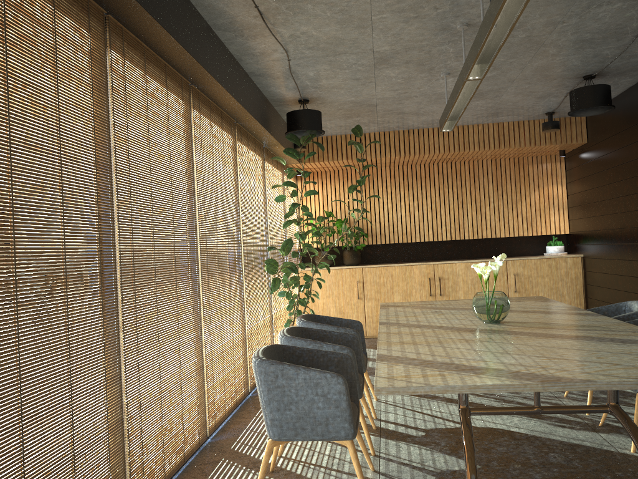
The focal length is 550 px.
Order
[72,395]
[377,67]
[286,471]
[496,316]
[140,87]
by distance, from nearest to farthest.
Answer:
[72,395] → [140,87] → [286,471] → [496,316] → [377,67]

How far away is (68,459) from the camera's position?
8.84 ft

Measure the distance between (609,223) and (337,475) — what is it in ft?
20.5

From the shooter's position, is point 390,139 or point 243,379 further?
point 390,139

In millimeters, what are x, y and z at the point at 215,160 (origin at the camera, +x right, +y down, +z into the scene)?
(-1007, -765, 5361)

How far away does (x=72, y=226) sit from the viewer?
2834 millimetres

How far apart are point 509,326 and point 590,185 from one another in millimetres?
5661

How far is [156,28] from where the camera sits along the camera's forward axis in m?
3.57

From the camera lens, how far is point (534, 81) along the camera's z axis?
22.1 feet

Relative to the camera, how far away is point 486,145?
8.98 m

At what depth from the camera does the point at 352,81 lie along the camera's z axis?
6.34 m

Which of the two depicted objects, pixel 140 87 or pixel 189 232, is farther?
pixel 189 232

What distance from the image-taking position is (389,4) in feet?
14.4

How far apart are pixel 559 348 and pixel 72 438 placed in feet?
8.82

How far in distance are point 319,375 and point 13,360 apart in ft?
5.45

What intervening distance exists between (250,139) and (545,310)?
13.0 ft

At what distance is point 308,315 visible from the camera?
5.64 m

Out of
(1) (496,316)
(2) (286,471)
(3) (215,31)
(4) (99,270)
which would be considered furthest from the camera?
(3) (215,31)

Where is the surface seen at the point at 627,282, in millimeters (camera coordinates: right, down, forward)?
(4266, 598, 7635)

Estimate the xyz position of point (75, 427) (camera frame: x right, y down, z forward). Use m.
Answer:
(-1.22, 0.94, 2.78)

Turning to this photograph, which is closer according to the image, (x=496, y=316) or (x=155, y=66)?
(x=155, y=66)

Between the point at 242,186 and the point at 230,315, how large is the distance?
1.57 meters

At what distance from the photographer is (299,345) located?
4279 millimetres
